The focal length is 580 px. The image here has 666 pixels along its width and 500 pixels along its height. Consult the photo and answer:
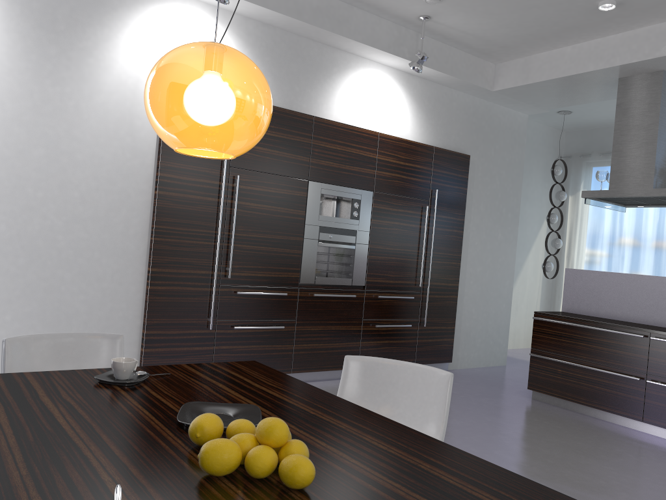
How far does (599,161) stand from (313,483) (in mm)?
8770

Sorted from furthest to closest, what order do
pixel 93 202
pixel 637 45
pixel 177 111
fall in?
1. pixel 637 45
2. pixel 93 202
3. pixel 177 111

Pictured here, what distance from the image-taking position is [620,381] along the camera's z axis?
16.1ft

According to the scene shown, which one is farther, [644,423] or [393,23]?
[393,23]

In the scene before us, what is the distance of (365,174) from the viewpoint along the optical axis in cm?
574

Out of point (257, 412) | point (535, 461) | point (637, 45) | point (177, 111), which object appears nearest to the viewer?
point (177, 111)

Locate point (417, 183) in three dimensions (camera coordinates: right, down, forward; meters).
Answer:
(0.90, -0.71, 6.17)

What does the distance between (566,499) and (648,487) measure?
282 centimetres

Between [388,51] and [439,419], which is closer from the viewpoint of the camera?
[439,419]

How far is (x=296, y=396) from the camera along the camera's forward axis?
1.94m

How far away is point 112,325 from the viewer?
14.5ft

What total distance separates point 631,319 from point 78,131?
4.99 metres

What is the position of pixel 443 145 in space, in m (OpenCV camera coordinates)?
(1.24, -1.17, 6.46)

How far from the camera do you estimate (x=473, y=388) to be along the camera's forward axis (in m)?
5.84

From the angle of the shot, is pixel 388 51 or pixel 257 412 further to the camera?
pixel 388 51

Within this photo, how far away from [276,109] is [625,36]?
3261 millimetres

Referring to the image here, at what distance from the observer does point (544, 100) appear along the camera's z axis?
664cm

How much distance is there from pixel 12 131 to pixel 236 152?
308 centimetres

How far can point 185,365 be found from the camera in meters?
2.26

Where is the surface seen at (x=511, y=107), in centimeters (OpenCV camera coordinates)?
(218, -174, 704)

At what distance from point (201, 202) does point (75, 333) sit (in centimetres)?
224

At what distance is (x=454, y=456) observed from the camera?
1490 mm

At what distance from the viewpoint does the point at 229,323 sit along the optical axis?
4947 millimetres
